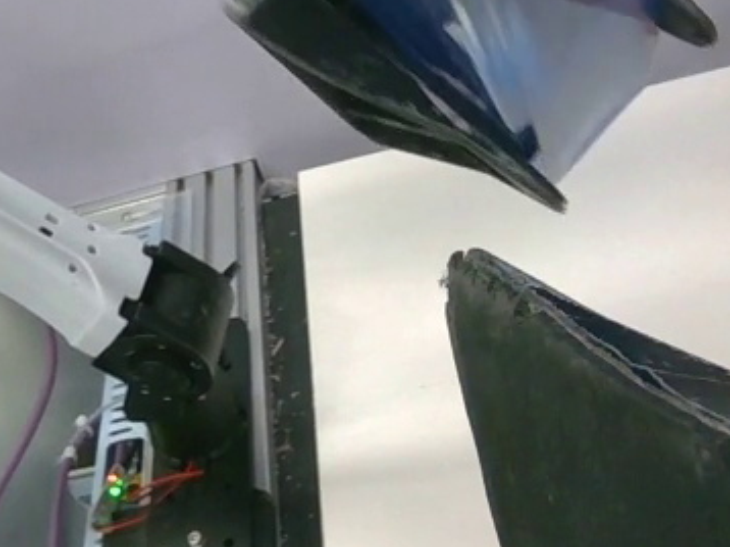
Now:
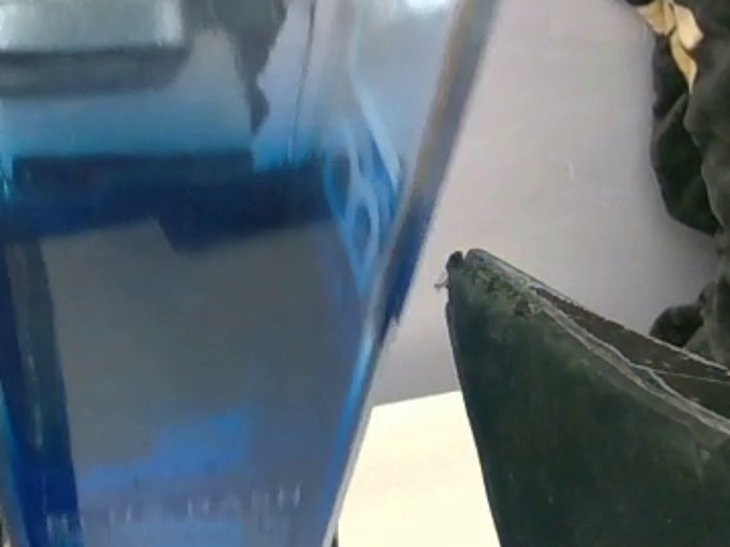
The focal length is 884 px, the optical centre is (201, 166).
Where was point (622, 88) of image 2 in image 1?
out of view
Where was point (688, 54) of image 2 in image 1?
out of view
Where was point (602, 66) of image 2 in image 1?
out of view
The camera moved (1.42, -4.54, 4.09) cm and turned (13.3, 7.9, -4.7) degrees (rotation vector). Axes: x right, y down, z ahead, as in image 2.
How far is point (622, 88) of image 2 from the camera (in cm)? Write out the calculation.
Same point in image 1: out of view, so can't triangulate
Estimated depth ≈ 70.2 cm
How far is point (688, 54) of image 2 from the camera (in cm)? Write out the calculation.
Same point in image 1: out of view, so can't triangulate
Estimated depth ≈ 61.0 cm
